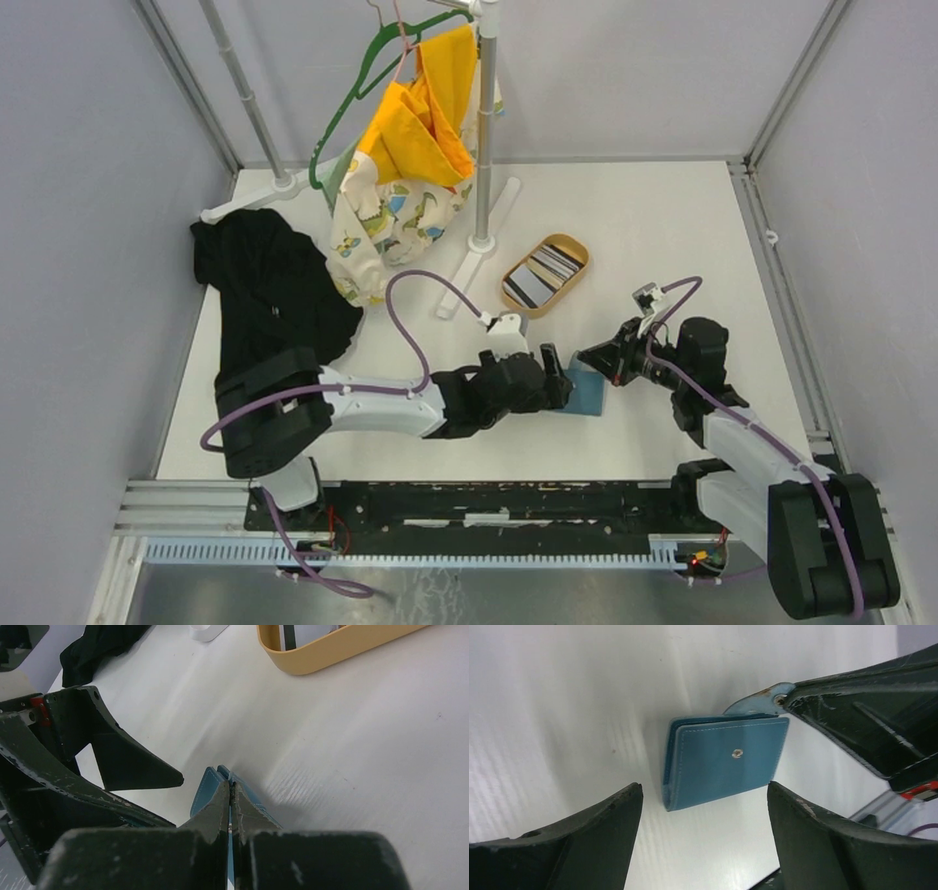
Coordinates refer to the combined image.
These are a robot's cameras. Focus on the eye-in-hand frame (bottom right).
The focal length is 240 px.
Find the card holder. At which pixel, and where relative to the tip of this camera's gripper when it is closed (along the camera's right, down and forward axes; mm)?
(726, 760), offset (16, -17, 32)

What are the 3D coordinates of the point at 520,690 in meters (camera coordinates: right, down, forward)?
(-0.111, -0.040, 0.141)

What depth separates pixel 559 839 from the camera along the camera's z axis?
67mm

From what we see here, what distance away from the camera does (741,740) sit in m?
0.180

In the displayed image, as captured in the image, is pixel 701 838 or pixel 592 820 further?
pixel 701 838

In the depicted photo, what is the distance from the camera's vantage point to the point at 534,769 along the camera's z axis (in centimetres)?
14.7

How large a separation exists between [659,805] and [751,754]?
3.33 inches

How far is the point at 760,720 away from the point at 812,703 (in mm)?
51

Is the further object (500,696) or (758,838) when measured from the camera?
(758,838)

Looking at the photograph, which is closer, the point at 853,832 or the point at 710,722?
the point at 853,832

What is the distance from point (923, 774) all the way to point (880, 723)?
0.118 feet

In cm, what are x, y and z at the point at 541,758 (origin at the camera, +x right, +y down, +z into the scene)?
(-10.4, 0.0, 14.8)

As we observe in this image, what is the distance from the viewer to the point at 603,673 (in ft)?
0.538

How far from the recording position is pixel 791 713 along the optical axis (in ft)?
0.464

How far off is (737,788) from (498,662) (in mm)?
178

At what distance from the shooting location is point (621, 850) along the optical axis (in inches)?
4.27

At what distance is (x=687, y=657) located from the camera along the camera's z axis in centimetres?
19.6

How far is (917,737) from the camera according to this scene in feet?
0.430
